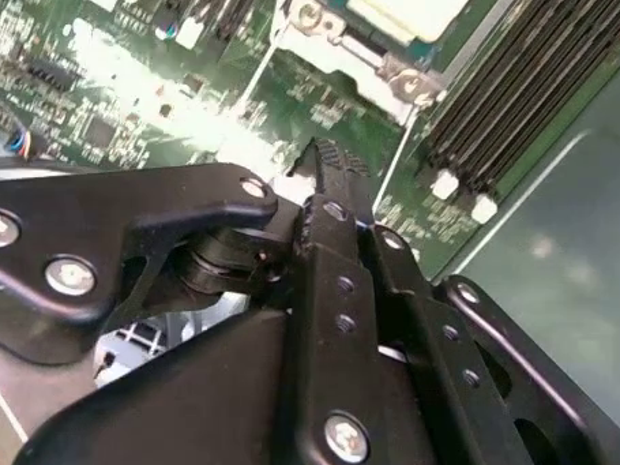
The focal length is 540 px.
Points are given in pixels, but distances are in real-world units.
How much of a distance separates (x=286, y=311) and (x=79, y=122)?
17.0 centimetres

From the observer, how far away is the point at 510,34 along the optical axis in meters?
0.204

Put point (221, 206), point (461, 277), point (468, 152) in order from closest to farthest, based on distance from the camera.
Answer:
point (221, 206) → point (461, 277) → point (468, 152)

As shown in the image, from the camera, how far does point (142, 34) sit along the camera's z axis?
20.4 cm

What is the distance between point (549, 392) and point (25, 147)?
0.197 metres

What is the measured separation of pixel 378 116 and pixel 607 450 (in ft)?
0.507

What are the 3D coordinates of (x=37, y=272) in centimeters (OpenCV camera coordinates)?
(-3.3, 0.5, 6.5)

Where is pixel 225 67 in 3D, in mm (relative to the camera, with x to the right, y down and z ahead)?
(-33, -65, 210)

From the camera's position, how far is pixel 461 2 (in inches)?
7.57

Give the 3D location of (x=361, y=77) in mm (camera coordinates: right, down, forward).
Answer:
(20, -60, 208)

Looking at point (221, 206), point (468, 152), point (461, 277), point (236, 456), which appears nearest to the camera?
point (236, 456)

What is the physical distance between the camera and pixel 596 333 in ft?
0.548

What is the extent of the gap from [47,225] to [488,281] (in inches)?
7.47

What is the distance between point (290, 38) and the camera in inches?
8.03

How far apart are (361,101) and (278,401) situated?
167 millimetres

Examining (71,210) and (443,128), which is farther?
(443,128)

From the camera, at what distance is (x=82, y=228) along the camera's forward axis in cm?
7.6

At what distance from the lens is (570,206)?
205 millimetres

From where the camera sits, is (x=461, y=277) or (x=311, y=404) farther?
(x=461, y=277)

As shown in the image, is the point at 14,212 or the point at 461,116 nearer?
the point at 14,212

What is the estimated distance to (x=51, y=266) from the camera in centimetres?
6.7

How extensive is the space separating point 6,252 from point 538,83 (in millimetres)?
204

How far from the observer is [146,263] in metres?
0.094
